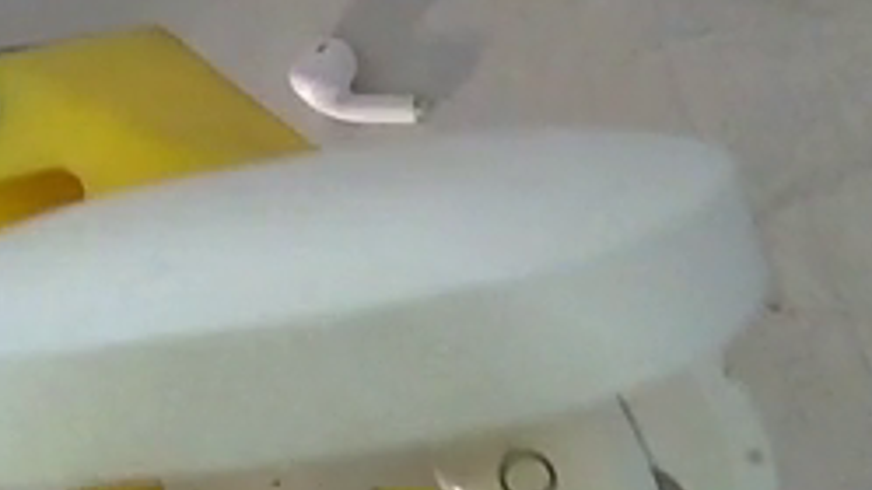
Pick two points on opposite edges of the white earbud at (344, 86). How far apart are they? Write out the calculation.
Physical size ≈ 2.6 cm
Edge pixels: (305, 57), (394, 125)
Size in the image = √((394 - 305)² + (125 - 57)²) = 112 px
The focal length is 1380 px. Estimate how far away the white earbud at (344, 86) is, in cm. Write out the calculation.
Distance = focal length · physical size / size in the image = 1380 · 2.6 / 112 = 32.0 cm
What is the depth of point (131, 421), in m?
0.074
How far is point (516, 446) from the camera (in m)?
0.097
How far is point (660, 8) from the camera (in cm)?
29.4
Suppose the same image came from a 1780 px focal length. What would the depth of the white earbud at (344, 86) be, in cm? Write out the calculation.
Distance = focal length · physical size / size in the image = 1780 · 2.6 / 112 = 41.3 cm
